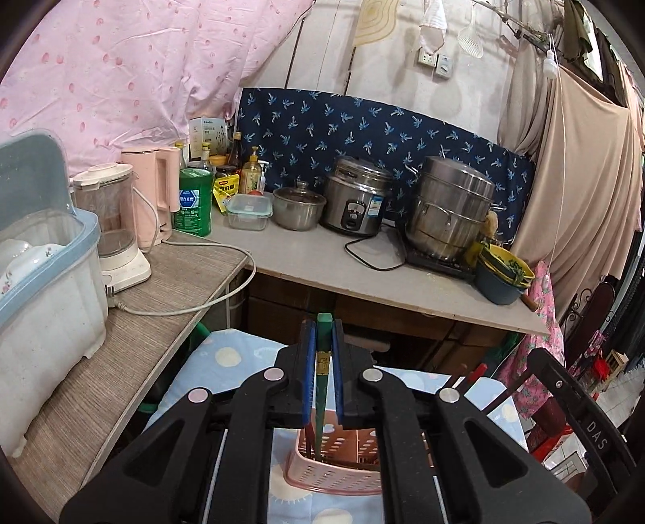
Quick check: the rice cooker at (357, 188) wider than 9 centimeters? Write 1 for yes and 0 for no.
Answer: 1
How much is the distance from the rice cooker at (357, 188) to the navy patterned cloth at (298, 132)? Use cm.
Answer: 44.4 centimeters.
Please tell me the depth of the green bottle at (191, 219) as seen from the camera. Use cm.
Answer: 60.6 centimeters.
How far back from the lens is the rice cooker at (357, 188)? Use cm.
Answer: 79.3 centimeters.
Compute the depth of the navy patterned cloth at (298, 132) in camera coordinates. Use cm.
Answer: 99.0 centimeters.
